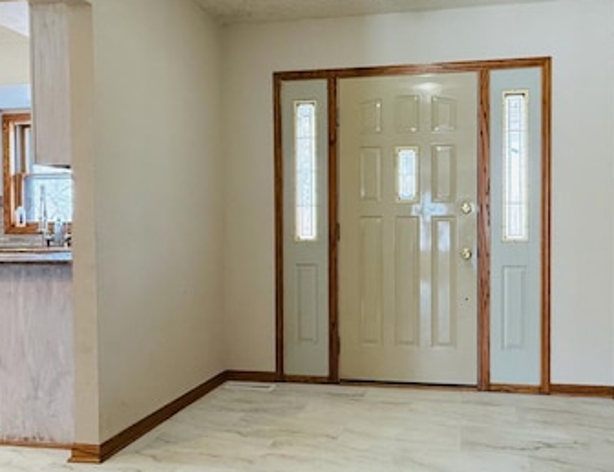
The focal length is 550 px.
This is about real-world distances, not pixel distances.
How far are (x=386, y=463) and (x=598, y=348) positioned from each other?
1.67 metres

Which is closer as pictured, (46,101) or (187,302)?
(46,101)

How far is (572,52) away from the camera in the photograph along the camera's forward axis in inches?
127

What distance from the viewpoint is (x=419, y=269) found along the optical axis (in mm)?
3536

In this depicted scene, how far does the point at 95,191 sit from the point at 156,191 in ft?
1.65

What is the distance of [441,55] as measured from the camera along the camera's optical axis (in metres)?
3.47

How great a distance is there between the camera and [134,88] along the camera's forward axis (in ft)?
9.53

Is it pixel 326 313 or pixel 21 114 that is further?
pixel 21 114

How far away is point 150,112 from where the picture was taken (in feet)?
10.00

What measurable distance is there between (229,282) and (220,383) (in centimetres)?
68

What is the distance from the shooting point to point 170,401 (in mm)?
3180

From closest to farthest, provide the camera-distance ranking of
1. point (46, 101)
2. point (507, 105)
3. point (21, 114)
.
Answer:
point (46, 101)
point (507, 105)
point (21, 114)

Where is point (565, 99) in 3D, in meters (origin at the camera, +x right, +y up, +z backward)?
(1.60, 0.84, -3.24)

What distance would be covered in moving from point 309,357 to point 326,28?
2.21 metres

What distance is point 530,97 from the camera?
331cm

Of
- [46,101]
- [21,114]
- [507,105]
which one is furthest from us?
[21,114]

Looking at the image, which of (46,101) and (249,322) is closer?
(46,101)

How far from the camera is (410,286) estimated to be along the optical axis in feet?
11.7

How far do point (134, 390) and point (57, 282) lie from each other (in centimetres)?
64

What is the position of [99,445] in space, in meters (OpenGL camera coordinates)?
(-0.91, -0.94, -2.57)

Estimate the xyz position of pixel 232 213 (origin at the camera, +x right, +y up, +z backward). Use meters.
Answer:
(-0.49, 0.15, -3.90)

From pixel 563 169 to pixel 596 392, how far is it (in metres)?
1.38

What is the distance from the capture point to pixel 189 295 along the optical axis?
3410mm
